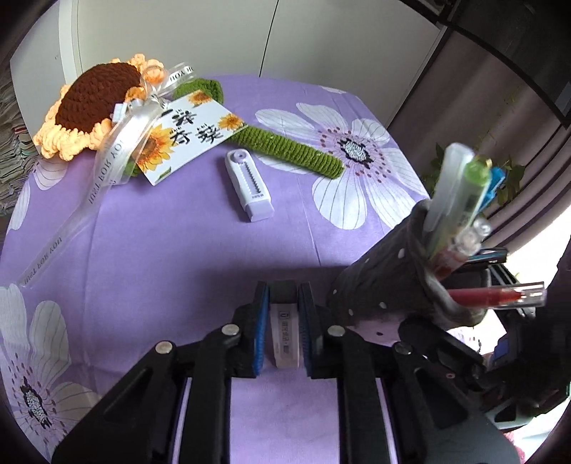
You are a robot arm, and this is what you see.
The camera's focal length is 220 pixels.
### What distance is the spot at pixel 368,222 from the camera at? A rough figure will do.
The spot at pixel 368,222 lies at roughly 21 centimetres from the camera.

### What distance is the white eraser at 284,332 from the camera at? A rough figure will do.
The white eraser at 284,332 lies at roughly 12 centimetres from the camera.

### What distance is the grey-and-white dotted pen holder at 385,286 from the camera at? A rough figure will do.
The grey-and-white dotted pen holder at 385,286 lies at roughly 10 centimetres from the camera.

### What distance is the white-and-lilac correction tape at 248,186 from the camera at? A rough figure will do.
The white-and-lilac correction tape at 248,186 lies at roughly 18 centimetres from the camera.

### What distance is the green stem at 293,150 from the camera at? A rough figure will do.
The green stem at 293,150 lies at roughly 21 centimetres from the camera.

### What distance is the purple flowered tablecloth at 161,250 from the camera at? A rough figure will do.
The purple flowered tablecloth at 161,250 lies at roughly 15 centimetres from the camera.

